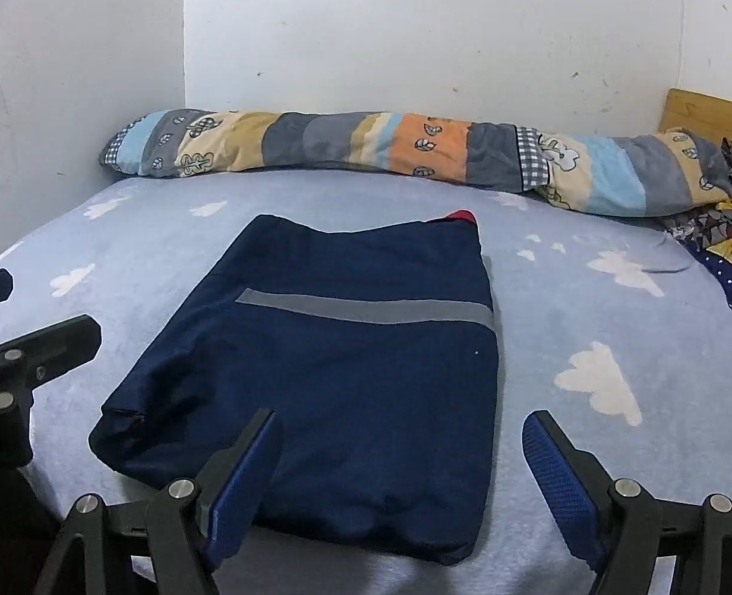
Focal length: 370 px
### What is the depth value of the spot at (397, 313)?
29.4 cm

### Which is nearer in depth, the spot at (203, 84) or the spot at (329, 238)?
the spot at (329, 238)

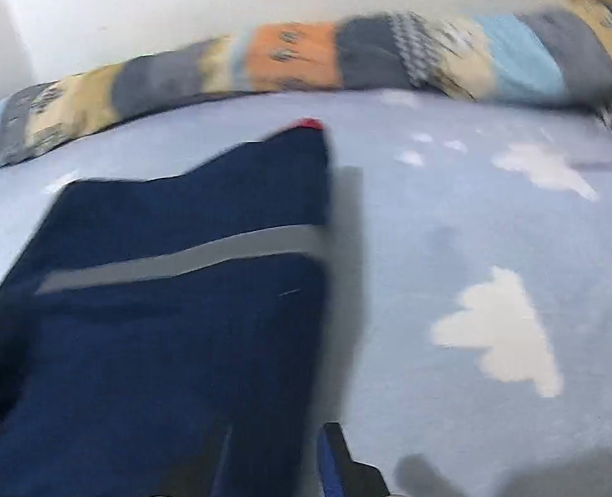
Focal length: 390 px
### What is the depth value of the spot at (195, 470)?
8.0 cm

### Which is nearer in depth, the spot at (285, 58) or the spot at (72, 270)?
the spot at (72, 270)

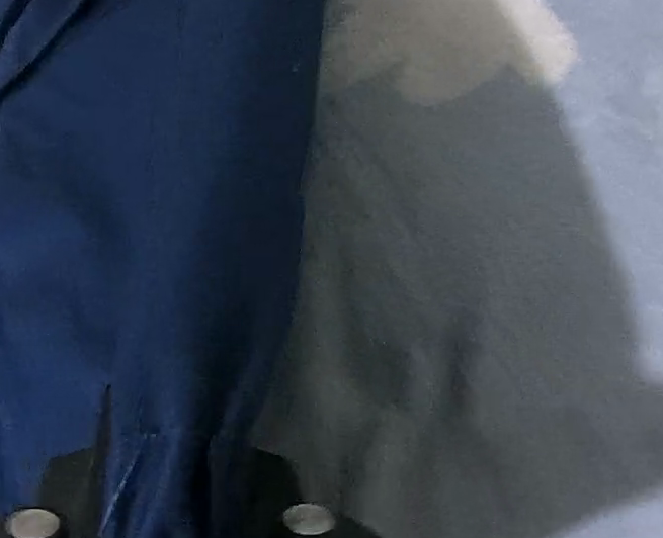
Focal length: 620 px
### What is the depth value of the spot at (142, 25)?
26.2 cm

### Which is nearer in depth, the spot at (28, 198) or the spot at (388, 377)?
the spot at (388, 377)

